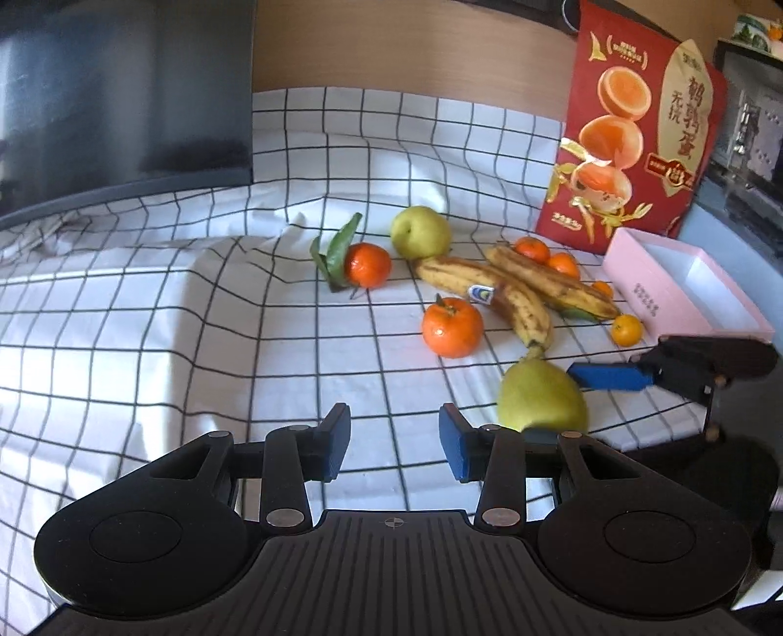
(1) would the bigger mandarin near [451, 327] be more than 2.3cm across
Solution: Yes
(2) Which one is closer to the lens, the leafy mandarin near [367, 265] or the bigger mandarin near [451, 327], in this image? Reply in plain English.
Solution: The nearer one is the bigger mandarin.
(3) Depth-wise, which is further back, the checked cloth or the red snack bag? Reply in plain English.
Solution: the red snack bag
(4) Hey, how wide's the small green pear? Reply in plain English.
Solution: Around 6.0cm across.
(5) The dark monitor — depth? Reply in plain English.
Solution: It's roughly 21.7cm from the lens.
